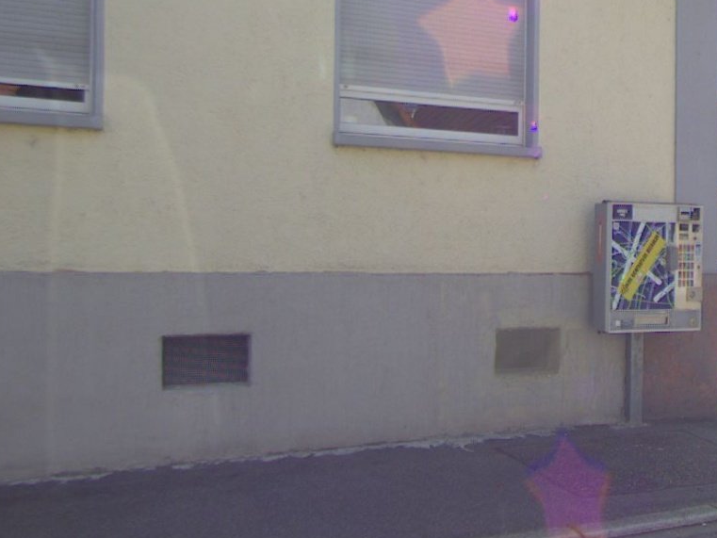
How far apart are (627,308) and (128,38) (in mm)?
4076

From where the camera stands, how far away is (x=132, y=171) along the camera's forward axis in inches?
259

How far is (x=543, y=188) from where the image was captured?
748 centimetres

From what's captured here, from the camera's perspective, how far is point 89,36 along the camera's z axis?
6.46 m

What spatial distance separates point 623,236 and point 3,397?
4.44m

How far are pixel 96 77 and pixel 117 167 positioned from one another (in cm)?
57

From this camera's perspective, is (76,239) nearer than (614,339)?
Yes

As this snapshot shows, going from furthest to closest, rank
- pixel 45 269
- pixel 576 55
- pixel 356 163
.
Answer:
pixel 576 55 → pixel 356 163 → pixel 45 269

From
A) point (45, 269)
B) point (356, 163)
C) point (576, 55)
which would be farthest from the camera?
point (576, 55)

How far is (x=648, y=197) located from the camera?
25.3ft

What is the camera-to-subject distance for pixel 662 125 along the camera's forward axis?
7.76 metres

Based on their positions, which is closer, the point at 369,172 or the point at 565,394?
the point at 369,172

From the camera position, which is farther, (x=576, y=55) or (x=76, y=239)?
(x=576, y=55)

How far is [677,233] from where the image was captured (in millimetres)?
7348

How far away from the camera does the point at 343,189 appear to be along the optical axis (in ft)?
23.0

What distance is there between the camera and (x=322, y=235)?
6.99 metres

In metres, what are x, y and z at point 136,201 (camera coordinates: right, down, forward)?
(-1.43, -0.44, 6.62)

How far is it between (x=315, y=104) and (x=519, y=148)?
163cm

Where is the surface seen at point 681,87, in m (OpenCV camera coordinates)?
(2.83, -1.54, 7.78)

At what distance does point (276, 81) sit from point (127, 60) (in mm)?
964

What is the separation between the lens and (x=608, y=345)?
7632mm

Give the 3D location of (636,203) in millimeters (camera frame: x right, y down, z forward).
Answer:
(2227, -504, 7201)

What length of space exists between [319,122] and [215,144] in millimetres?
743
